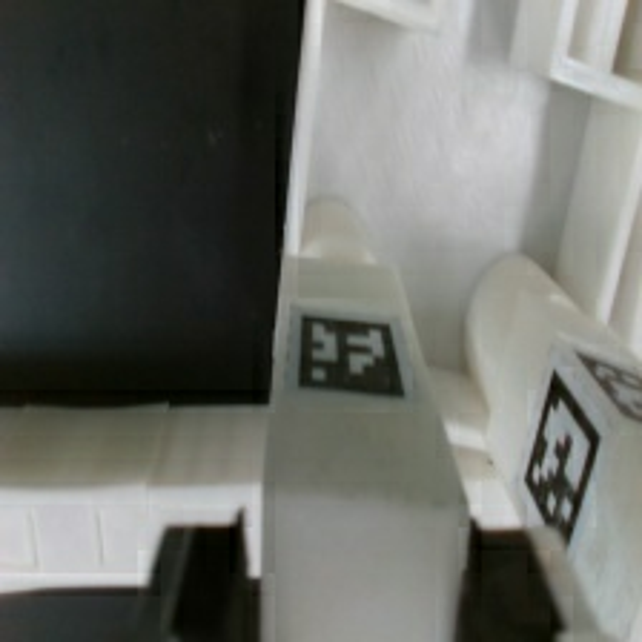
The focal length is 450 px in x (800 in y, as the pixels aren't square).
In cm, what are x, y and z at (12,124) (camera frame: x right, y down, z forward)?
(-9.7, -3.3, 14.0)

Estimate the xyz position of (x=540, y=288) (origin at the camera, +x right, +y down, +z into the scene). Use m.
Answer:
(0.065, -0.005, 0.138)

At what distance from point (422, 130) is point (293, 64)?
44mm

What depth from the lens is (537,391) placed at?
118 millimetres

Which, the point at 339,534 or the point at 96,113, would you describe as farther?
the point at 96,113

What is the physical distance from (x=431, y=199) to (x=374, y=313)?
0.07m

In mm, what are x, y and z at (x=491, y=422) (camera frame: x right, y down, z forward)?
(51, 18, 139)

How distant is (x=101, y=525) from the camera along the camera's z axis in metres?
0.14

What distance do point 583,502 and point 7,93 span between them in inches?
6.66

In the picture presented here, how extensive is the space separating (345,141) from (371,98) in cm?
1.1

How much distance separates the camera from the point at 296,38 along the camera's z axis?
14.1 centimetres

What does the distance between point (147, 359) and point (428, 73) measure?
11.0 cm

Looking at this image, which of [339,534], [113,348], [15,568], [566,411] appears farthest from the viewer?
[113,348]

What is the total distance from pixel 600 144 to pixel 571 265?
22 millimetres

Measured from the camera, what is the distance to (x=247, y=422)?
0.514 ft

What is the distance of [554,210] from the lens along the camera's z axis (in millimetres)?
157

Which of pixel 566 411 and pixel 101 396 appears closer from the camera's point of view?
pixel 566 411

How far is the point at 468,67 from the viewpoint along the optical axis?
146 millimetres

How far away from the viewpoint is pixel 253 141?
0.482ft

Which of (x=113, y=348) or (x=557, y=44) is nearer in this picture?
(x=557, y=44)

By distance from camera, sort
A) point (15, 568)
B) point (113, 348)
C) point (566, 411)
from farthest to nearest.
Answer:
point (113, 348)
point (15, 568)
point (566, 411)

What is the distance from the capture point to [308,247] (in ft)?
0.45

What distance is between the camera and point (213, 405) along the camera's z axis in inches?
6.43
